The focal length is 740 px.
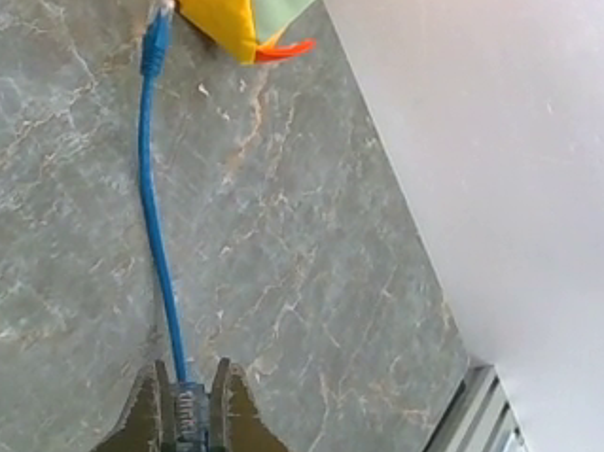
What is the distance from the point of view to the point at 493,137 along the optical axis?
27.27 inches

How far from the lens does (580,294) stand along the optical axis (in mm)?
704

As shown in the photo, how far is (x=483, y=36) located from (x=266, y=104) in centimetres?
23.3

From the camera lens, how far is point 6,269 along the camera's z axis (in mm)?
319

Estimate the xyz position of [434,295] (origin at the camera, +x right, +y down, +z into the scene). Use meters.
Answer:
(0.120, 0.065, 0.699)

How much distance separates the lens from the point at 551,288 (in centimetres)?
71.3

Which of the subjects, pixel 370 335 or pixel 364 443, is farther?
pixel 370 335

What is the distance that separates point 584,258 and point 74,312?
50.0 centimetres

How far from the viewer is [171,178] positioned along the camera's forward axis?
17.03 inches

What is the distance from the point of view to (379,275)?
61.8 cm

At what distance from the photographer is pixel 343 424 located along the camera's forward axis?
0.511 m

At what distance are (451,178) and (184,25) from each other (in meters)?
0.325

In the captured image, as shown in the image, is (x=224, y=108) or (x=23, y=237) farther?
(x=224, y=108)

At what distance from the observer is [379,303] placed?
604mm

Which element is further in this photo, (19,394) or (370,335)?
(370,335)

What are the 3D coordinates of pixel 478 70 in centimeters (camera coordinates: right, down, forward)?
(15.1, -13.3, 68.2)

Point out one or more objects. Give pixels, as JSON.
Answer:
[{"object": "blue cable", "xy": [148, 195]}]

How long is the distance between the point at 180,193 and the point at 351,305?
18.8 centimetres
